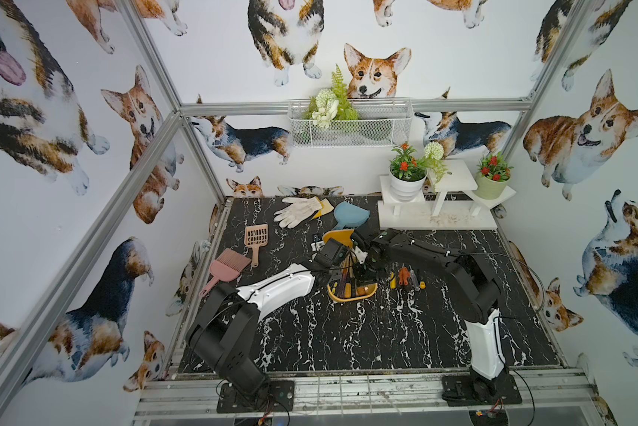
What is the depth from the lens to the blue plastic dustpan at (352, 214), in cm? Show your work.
Real span: about 15.1 cm
Opposite edges: (334, 214), (369, 214)
Apparent span = 369 - 334 = 35 px
Focal length: about 280 px
Depth = focal length * real span / apparent span = 280 * 15.1 / 35 = 120.8 cm
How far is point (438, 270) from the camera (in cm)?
56.3
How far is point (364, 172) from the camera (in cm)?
120.0
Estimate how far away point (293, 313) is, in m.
0.907
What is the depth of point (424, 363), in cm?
80.9
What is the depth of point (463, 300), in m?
0.529
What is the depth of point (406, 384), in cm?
77.3
